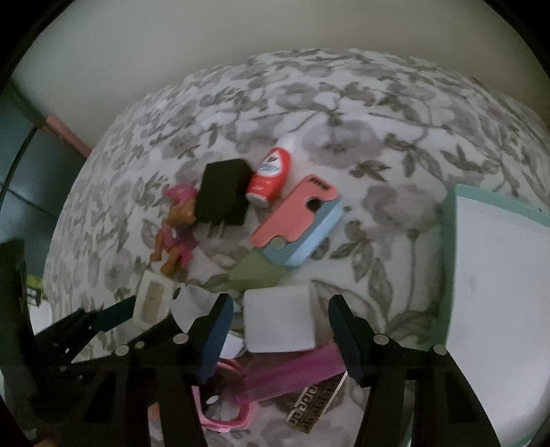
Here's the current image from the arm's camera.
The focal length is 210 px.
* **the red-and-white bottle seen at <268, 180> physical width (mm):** 25
